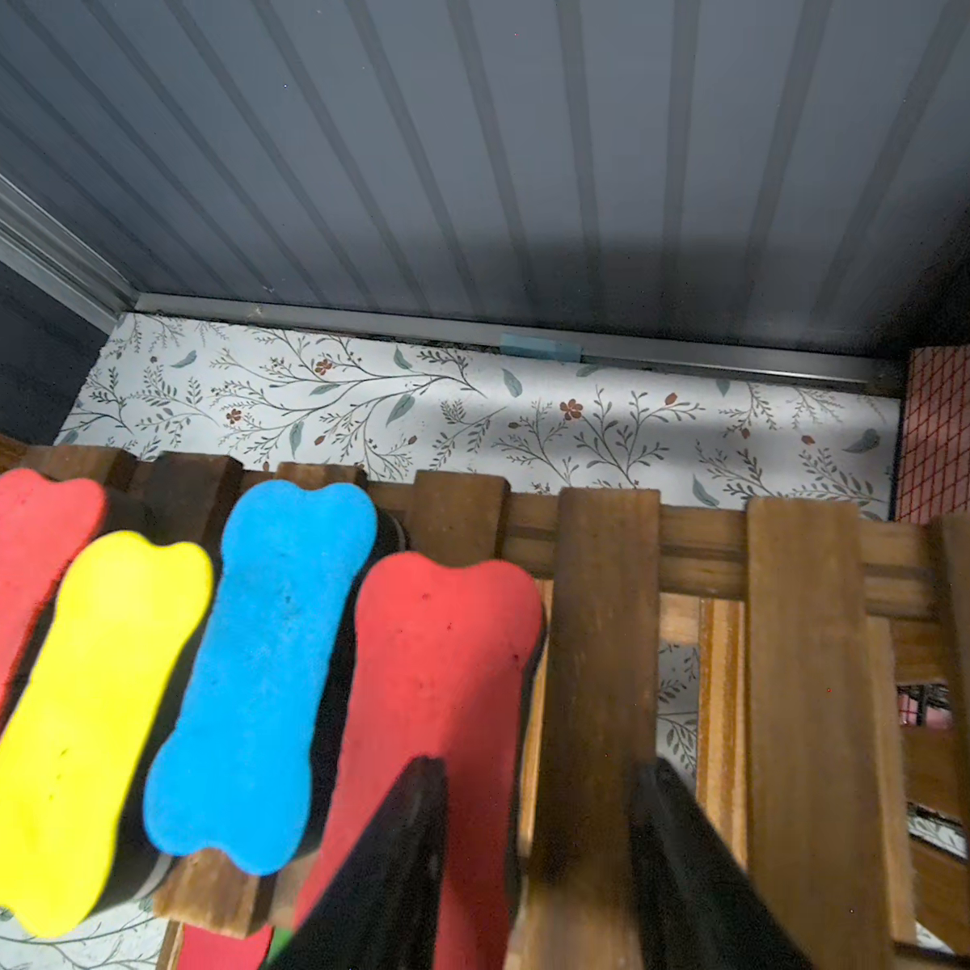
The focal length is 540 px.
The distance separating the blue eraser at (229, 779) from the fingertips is 6 cm.
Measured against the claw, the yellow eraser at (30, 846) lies left.
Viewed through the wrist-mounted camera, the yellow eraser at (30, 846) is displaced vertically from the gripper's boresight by 2 cm down.
